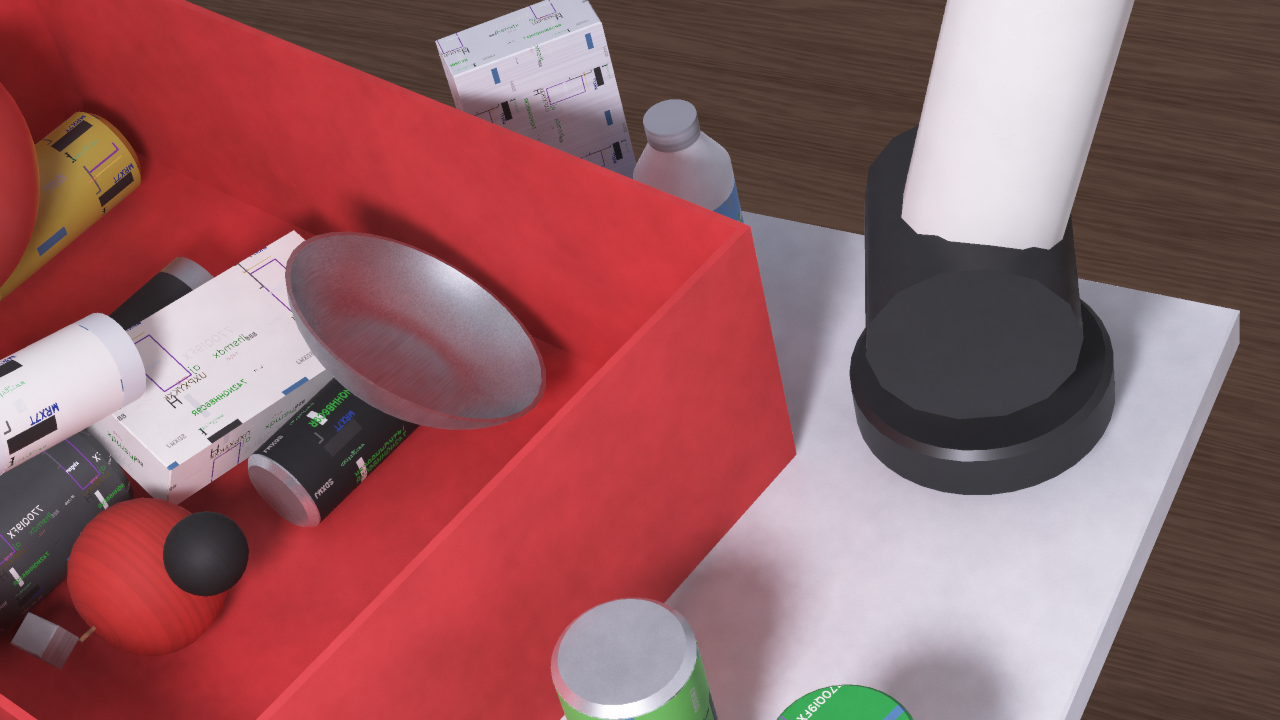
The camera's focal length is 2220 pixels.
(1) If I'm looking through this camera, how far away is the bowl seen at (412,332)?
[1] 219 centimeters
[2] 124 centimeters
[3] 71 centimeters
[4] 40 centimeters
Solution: 2
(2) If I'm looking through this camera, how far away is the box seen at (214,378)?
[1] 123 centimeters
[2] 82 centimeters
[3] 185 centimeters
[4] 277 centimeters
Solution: 1
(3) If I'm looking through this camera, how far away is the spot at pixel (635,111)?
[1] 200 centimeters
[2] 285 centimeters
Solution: 2
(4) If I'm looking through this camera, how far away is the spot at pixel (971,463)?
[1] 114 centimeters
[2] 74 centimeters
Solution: 1
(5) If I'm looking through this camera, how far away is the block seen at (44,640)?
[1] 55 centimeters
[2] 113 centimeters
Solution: 2
